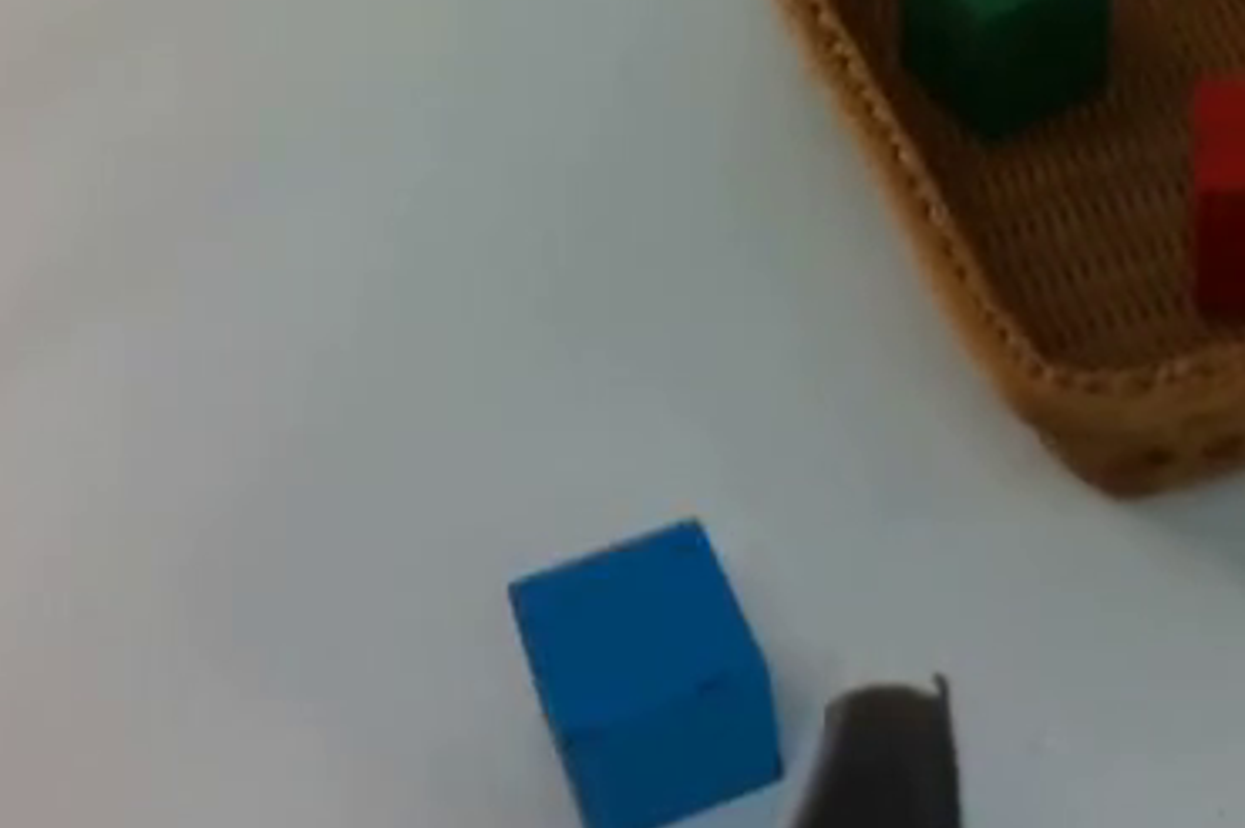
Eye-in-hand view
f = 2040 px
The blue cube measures 5.0 centimetres across.
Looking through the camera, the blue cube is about 47.2 centimetres away.
